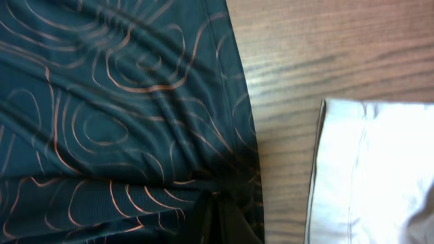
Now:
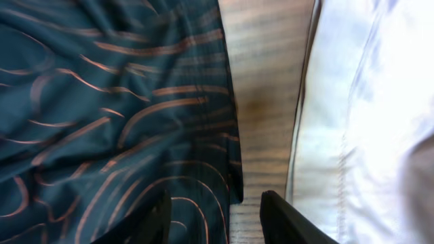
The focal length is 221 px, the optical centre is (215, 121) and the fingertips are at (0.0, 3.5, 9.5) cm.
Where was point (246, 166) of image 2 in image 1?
[268, 225]
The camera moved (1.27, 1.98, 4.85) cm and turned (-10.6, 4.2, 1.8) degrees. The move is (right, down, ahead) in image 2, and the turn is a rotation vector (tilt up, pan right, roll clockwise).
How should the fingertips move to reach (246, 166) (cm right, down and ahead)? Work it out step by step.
Match in image 1: (268, 225)
Lens distortion: small, but the shift is too small to rely on once the turn is undone
Estimated depth ≈ 14.4 cm
Right of the camera = (x - centre x) · depth / focal length = (246 - 215) · 14.4 / 221 = 2.0 cm
Down from the camera = (y - centre y) · depth / focal length = (166 - 121) · 14.4 / 221 = 2.9 cm
From the fingertips = (right, down, depth) - fingertips = (2.0, 2.9, 14.4) - (0.0, 3.5, 9.5) = (2.0, -0.6, 4.9) cm
Between the fingers? no
